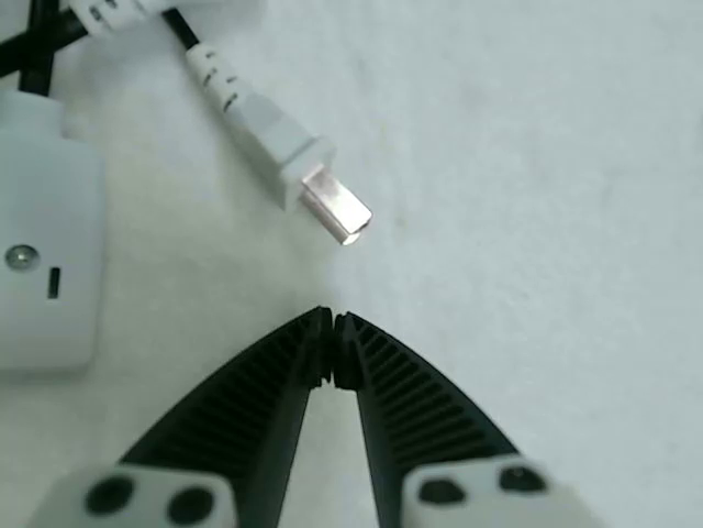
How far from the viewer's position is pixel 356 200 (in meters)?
0.104

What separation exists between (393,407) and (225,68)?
7.7 cm

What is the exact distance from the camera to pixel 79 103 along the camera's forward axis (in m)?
0.111

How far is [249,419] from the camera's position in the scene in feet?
0.294

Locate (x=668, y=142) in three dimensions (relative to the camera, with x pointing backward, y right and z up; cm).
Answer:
(-12.4, 7.6, 3.0)

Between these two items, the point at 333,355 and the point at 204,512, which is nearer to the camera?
the point at 204,512

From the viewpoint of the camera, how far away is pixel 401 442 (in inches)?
3.30

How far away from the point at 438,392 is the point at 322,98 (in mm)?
70

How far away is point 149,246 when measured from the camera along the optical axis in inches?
4.67

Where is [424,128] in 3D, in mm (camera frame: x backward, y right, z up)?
(-118, 14, 33)

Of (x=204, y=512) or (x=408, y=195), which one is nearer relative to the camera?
(x=204, y=512)

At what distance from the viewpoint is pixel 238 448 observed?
0.273 feet

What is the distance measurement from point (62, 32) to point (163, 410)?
0.291 ft

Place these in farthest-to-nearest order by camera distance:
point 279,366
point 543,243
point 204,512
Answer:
1. point 543,243
2. point 279,366
3. point 204,512

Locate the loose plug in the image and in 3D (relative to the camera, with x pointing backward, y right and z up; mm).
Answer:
[288,147], at (-96, -15, 23)

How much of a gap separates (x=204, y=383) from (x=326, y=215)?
42 millimetres

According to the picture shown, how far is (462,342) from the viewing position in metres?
0.130

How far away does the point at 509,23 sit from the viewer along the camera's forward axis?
11.5 centimetres
